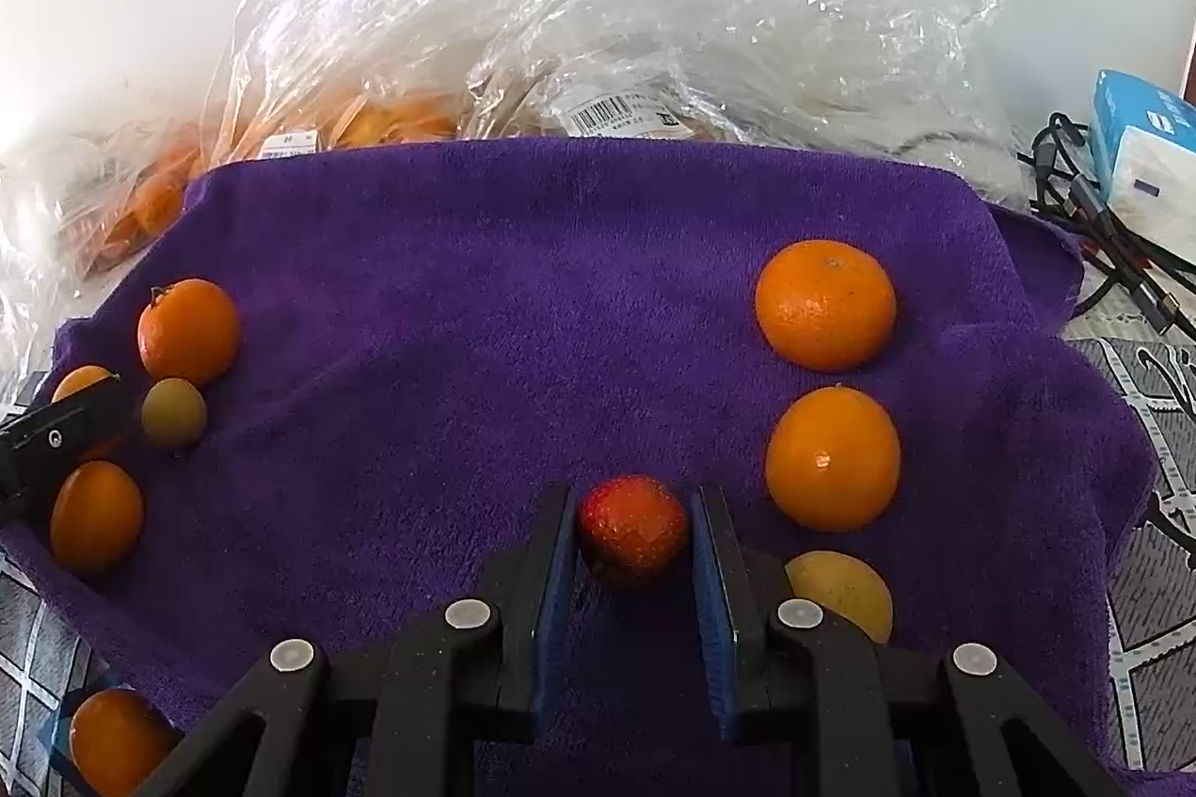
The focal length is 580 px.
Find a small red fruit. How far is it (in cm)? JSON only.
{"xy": [634, 524], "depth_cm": 10.7}
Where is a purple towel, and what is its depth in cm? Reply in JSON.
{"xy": [468, 325], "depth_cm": 18.3}
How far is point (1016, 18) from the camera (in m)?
0.27
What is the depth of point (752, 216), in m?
0.19
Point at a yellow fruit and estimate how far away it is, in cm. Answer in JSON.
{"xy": [844, 584], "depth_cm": 9.7}
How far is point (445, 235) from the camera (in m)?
0.21
